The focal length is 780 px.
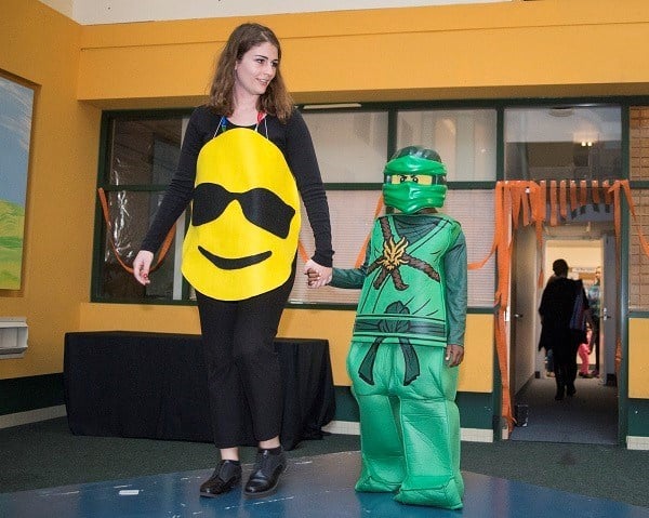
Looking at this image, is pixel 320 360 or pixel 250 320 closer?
pixel 250 320

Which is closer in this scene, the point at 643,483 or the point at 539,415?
the point at 643,483

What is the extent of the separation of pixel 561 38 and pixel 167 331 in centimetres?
352

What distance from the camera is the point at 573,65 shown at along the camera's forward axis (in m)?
5.14

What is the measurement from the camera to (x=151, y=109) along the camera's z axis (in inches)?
246

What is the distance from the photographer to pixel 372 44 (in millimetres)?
5441

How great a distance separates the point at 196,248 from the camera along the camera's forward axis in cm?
246

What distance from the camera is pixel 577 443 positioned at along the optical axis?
533 centimetres

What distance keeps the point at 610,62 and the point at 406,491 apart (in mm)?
3654

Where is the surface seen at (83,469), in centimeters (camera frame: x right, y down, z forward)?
(-126, 111, 411)

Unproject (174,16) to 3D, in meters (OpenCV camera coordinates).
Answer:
(-1.14, -1.84, 5.93)

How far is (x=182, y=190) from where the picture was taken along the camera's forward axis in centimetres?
255

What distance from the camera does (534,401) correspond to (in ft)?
26.3

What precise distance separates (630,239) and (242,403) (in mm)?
3800

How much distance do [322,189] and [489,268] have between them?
10.6 ft

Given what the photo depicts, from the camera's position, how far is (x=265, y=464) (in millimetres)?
2453

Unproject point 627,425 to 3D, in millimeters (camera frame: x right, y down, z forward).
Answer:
(2048, 1125, 5273)

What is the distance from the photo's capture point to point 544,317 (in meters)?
7.73

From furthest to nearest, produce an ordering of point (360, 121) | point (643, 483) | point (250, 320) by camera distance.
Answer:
1. point (360, 121)
2. point (643, 483)
3. point (250, 320)

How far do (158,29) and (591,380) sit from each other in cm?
799

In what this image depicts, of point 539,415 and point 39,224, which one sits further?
point 539,415

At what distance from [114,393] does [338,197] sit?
2116 mm

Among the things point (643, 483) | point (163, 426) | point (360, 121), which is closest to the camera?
point (643, 483)
